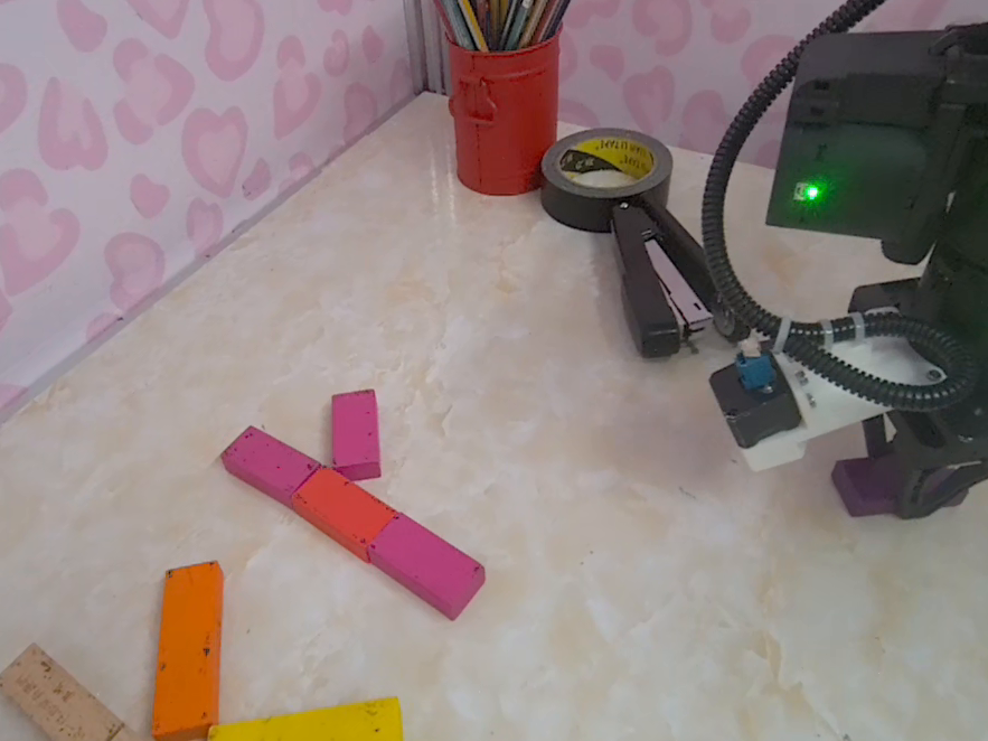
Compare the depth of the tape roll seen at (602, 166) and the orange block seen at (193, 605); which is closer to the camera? The orange block
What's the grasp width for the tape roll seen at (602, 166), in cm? 9.9cm
